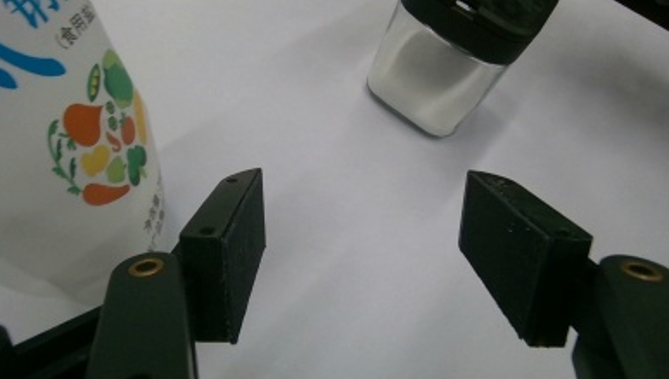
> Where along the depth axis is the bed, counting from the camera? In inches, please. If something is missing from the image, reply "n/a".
n/a
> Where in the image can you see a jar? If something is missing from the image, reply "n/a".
445,63
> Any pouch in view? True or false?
True.
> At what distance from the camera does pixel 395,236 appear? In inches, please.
Depth: 8.1 inches.
